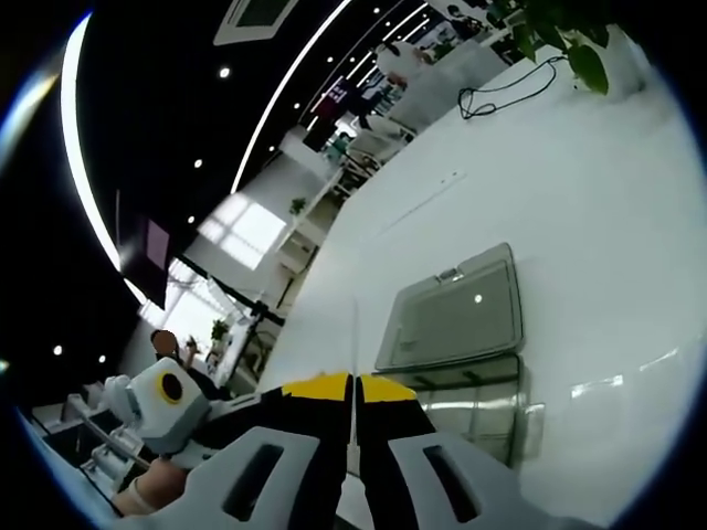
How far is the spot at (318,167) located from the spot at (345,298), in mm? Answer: 5227 mm
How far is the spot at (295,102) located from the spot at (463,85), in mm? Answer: 4883 mm
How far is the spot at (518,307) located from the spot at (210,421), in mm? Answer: 276 mm
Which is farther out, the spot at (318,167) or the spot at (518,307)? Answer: the spot at (318,167)
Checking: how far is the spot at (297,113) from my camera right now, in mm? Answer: 4614 mm
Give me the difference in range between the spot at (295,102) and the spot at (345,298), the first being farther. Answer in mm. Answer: 3602 mm
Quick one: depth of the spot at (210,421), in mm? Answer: 143 mm
